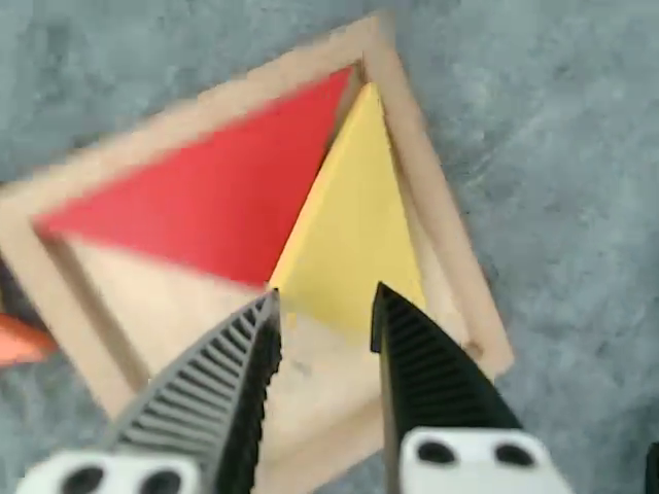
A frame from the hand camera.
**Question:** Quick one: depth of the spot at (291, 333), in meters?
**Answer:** Around 0.154 m

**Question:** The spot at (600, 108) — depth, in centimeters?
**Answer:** Around 17.0 cm

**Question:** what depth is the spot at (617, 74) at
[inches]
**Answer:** Around 6.7 in

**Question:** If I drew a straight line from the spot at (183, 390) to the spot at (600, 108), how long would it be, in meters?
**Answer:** Around 0.169 m

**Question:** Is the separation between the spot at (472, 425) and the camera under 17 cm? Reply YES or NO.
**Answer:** YES

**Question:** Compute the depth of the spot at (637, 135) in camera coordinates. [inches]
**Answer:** Around 6.9 in

